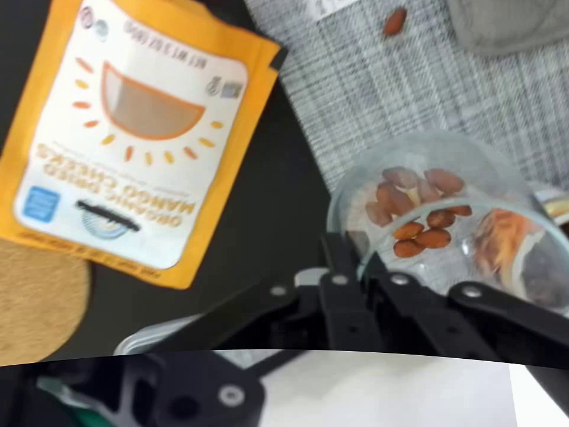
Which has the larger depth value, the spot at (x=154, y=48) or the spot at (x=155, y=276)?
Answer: The spot at (x=155, y=276) is deeper.
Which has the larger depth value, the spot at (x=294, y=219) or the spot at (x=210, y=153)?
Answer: The spot at (x=294, y=219) is deeper.
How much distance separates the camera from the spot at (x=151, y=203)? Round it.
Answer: The camera is 0.29 m from the spot at (x=151, y=203).
